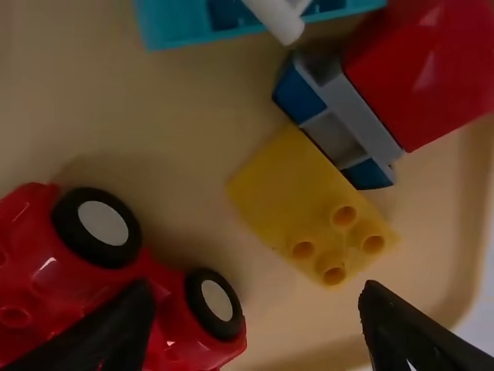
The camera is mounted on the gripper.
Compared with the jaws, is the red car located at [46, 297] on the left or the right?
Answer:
left
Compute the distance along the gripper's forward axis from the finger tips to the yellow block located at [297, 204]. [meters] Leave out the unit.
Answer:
0.012
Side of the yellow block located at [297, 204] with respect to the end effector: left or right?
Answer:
right
